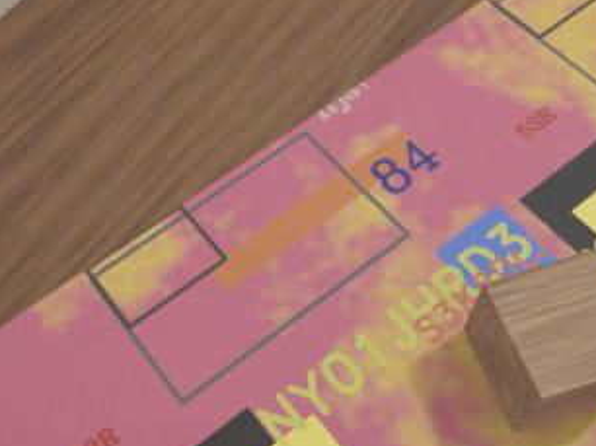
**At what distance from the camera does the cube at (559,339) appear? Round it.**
27cm

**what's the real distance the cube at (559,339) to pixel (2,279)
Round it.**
21cm

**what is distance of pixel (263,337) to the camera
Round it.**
31cm

